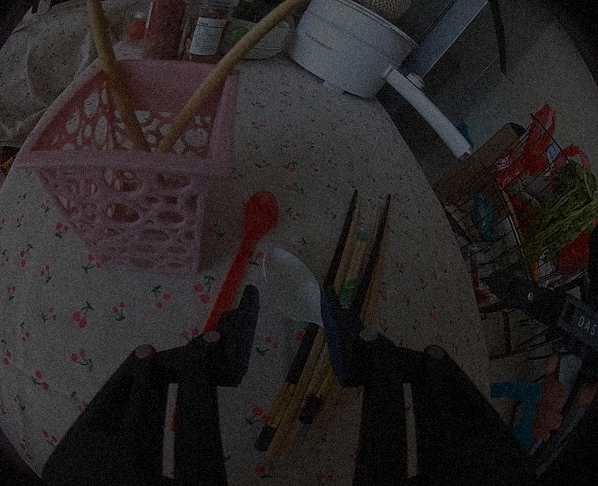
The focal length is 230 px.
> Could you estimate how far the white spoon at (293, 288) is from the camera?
Around 15.1 centimeters
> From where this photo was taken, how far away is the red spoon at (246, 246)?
Around 15.9 centimeters
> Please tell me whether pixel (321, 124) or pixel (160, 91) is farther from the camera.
Pixel (321, 124)
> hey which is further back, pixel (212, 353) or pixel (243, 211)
Pixel (243, 211)
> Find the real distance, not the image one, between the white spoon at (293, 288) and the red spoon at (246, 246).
Around 4.4 centimeters
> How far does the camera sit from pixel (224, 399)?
Around 10.6 centimeters
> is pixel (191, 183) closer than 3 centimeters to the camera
No
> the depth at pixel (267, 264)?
Around 14.8 centimeters
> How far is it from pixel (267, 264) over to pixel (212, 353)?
Around 8.3 centimeters
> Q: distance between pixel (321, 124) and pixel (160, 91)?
Around 24.0 centimeters
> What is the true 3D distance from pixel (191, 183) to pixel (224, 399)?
Around 12.0 centimeters
